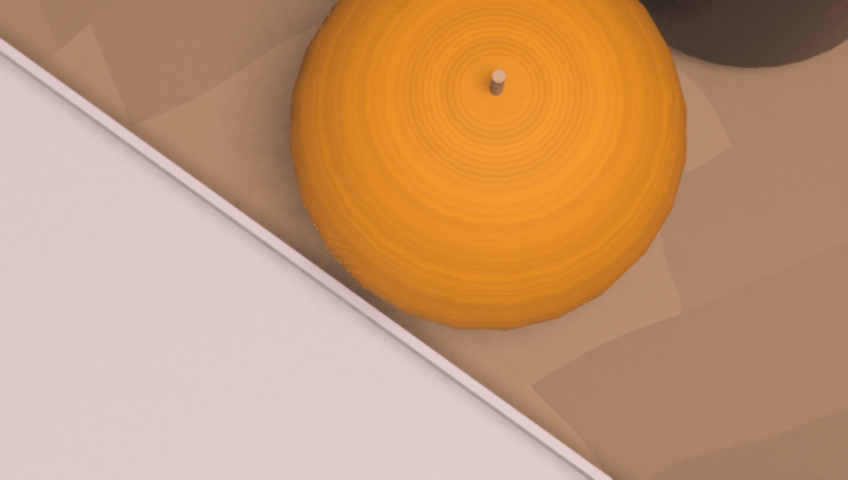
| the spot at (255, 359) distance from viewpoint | 36.8 cm |
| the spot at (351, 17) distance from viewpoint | 31.8 cm |
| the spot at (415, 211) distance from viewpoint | 30.5 cm |
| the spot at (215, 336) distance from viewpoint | 36.9 cm |
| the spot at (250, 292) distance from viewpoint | 37.1 cm |
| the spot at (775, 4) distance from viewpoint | 32.7 cm |
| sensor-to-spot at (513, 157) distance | 30.1 cm |
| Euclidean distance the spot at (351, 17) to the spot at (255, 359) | 9.1 cm |
